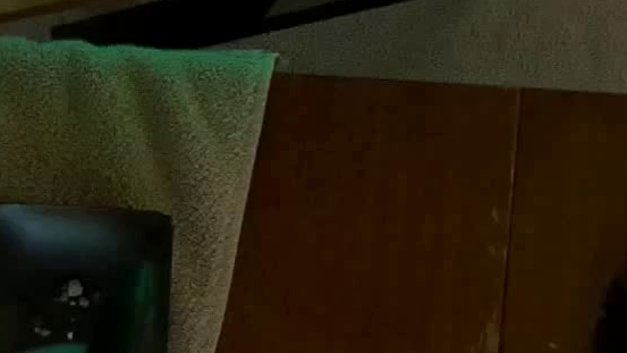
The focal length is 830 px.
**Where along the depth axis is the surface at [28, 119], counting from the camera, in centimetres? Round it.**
approximately 43 centimetres

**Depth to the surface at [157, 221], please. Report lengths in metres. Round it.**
approximately 0.43 metres

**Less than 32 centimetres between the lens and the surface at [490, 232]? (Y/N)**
N

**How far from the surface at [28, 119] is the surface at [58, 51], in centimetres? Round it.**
approximately 4 centimetres

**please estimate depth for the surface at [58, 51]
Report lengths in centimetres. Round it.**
approximately 43 centimetres

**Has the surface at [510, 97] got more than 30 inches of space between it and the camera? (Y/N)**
N

